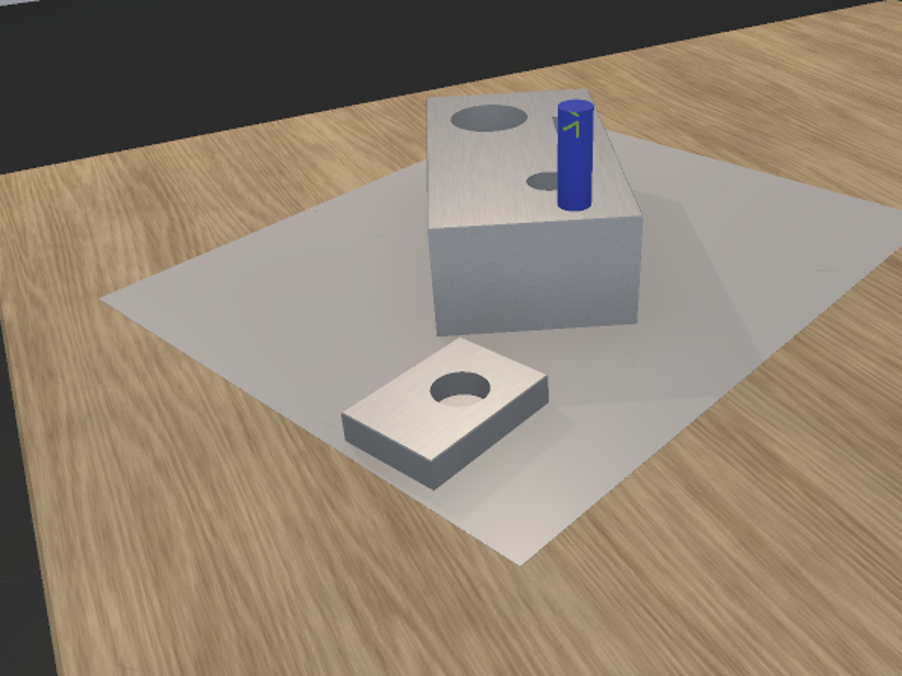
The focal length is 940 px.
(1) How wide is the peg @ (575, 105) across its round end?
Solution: 1.4 cm
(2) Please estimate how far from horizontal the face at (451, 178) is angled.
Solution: 0 deg
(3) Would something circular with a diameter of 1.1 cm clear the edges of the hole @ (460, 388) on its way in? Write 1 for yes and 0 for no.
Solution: 1
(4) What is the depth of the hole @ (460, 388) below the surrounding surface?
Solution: 1.1 cm
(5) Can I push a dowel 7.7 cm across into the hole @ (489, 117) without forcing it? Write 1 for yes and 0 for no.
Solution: 0
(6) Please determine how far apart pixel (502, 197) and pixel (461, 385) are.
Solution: 8.9 cm
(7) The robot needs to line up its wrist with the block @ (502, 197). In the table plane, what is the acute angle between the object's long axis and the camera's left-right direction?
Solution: 89 deg
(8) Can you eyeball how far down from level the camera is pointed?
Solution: 32 deg
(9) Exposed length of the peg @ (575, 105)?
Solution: 4.1 cm
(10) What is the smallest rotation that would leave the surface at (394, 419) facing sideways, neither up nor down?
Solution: 90 deg
